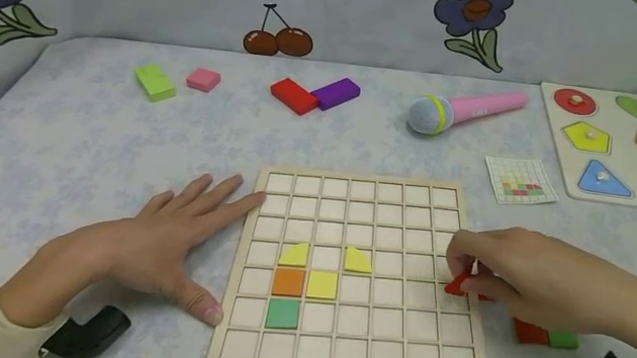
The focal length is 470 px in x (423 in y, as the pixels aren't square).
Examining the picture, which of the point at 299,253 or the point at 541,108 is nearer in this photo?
the point at 299,253

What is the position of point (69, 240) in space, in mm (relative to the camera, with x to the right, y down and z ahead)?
(-174, 46, 370)

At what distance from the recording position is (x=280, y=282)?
0.450 metres

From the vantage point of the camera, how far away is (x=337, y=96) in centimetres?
60.3

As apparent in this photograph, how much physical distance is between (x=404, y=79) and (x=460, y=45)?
0.092 m

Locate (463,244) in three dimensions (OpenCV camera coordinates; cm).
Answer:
(11.7, 5.8, 38.4)

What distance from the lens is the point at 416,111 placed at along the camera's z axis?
55.8cm

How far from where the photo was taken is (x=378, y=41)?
629 millimetres

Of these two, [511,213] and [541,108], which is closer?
[511,213]

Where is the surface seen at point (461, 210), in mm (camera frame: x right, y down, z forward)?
(151, 38, 499)

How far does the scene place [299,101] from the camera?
0.599 meters

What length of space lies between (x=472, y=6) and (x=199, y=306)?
1.557 ft

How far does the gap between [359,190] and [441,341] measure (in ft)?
0.592

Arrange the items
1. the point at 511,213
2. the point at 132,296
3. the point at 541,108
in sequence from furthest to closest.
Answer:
the point at 541,108 > the point at 511,213 > the point at 132,296

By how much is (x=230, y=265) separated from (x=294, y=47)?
1.178ft

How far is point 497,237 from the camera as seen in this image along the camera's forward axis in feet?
1.195

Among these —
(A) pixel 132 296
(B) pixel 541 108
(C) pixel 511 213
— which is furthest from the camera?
(B) pixel 541 108

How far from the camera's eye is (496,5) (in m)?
0.551

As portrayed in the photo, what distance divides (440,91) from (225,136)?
28.9 cm

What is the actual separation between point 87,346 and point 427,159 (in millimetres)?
367

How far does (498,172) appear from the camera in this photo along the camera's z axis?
21.11 inches

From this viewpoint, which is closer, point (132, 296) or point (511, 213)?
point (132, 296)

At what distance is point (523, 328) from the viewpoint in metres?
0.418
